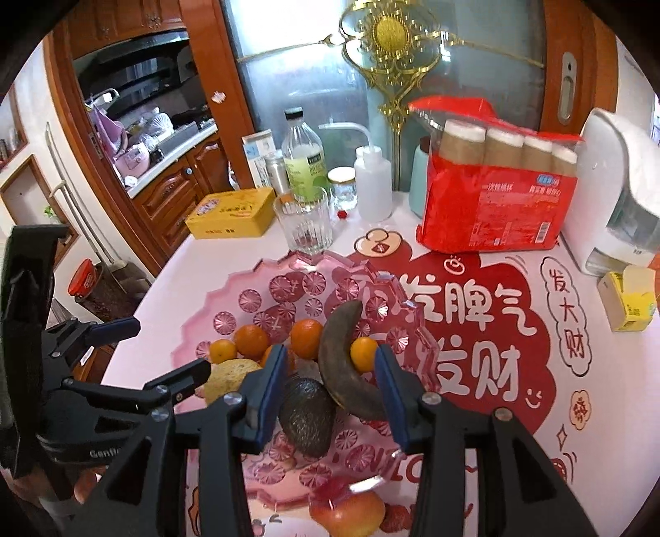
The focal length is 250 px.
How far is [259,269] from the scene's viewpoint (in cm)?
31.0

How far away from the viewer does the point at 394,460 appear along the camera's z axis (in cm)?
15.6

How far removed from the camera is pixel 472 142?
0.765 feet

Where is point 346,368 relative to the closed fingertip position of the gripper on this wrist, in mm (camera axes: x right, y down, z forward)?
(14, 43, 99)

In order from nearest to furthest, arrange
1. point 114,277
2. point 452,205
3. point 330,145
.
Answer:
point 452,205 → point 330,145 → point 114,277

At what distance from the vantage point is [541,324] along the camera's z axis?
264mm

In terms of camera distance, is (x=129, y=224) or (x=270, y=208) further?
(x=129, y=224)

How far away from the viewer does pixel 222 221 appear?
0.443 metres

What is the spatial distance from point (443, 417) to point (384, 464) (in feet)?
0.436

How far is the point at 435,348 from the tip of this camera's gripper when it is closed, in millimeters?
123

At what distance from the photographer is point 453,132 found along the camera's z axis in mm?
238

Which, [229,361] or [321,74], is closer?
[229,361]

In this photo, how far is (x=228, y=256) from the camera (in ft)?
1.435

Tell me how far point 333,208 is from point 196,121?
5.421 ft

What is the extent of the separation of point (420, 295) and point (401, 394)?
10.52 inches

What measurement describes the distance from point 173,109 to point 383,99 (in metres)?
2.009

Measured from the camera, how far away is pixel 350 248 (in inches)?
15.90

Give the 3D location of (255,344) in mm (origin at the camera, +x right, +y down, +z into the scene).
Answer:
(-85, 68, 271)

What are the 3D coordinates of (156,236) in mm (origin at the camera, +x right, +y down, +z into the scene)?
(-892, -246, 1045)

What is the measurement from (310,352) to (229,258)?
0.864ft

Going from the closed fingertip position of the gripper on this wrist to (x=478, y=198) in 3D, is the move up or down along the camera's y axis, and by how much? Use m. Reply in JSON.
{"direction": "up", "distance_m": 0.150}

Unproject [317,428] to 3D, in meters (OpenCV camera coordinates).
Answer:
(-0.012, 0.127, 0.196)

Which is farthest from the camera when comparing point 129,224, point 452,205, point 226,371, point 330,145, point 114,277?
point 114,277

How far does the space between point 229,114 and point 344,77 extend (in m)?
0.258

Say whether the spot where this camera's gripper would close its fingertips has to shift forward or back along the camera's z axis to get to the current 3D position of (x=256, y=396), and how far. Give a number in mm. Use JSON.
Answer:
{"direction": "back", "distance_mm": 48}

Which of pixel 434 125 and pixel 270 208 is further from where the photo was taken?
pixel 270 208

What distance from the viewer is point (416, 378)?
0.093 meters
